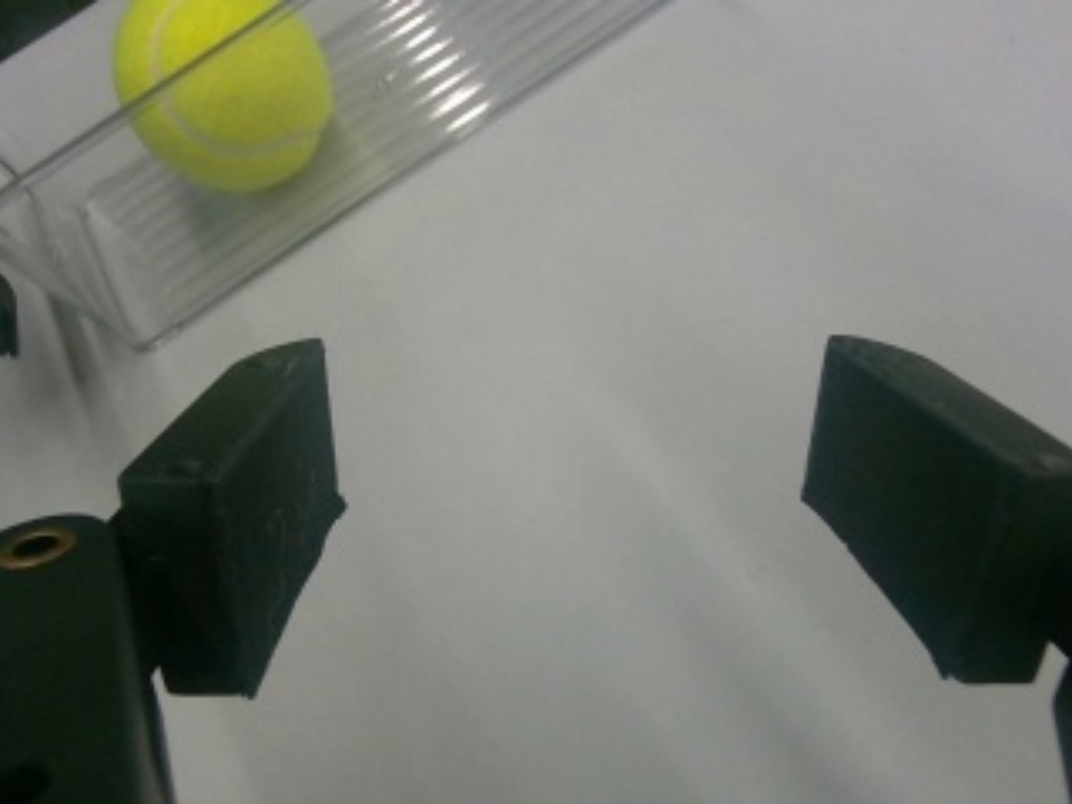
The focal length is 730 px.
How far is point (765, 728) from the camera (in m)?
0.158
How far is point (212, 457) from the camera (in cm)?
7.1
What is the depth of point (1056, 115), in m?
0.207
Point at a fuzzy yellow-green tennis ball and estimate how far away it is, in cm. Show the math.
Location: (232, 122)
Endpoints: (118, 95), (329, 95)
Span in pixels = 329 − 118 = 211 px
True span ≈ 6.3 cm
Depth = focal length × true span ÷ span in pixels = 730 × 6.3 ÷ 211 = 21.8 cm
